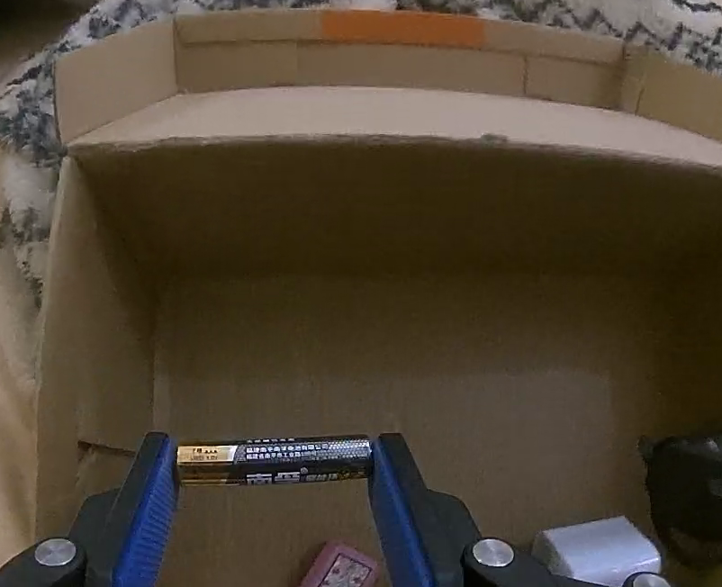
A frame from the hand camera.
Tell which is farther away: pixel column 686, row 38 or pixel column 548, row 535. pixel column 686, row 38
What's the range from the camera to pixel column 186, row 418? 222 mm
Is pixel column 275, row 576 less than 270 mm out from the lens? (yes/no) yes
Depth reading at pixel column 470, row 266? 250 mm
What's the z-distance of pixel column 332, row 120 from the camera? 168 mm
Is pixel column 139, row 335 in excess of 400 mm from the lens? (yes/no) no
